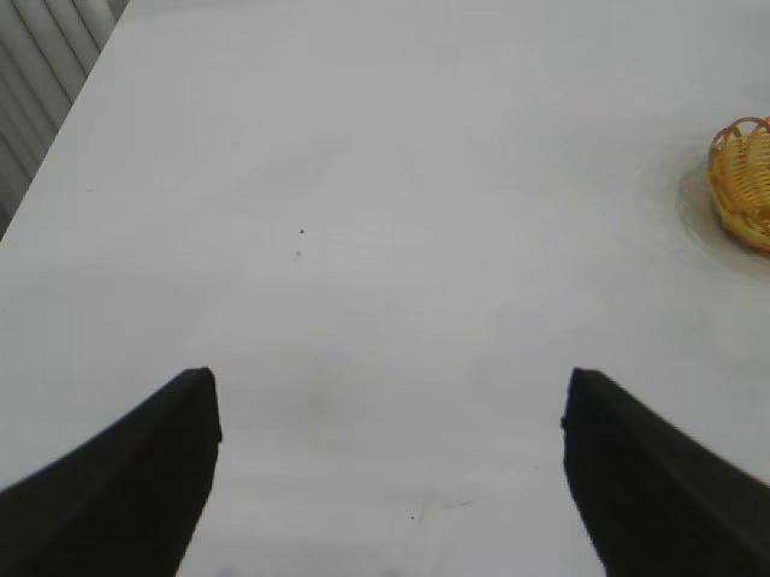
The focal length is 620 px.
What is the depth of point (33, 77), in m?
0.63
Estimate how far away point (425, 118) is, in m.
0.49
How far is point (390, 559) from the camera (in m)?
0.30
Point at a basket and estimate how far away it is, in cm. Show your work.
Pixel: (745, 180)
Endpoints: (737, 120), (737, 241)
Span in the image = 241 − 120 = 121 px
Actual span ≈ 8.1 cm
Depth = focal length × actual span ÷ span in the image = 620 × 8.1 ÷ 121 = 41.5 cm
